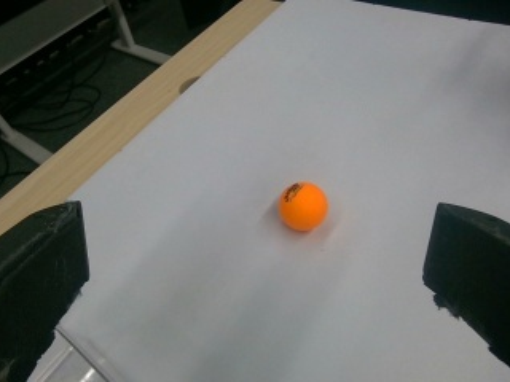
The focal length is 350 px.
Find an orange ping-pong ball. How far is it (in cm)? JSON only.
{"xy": [303, 201], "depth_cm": 27.7}
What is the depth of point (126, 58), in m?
1.893
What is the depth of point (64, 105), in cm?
170.8
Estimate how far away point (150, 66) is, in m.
1.808
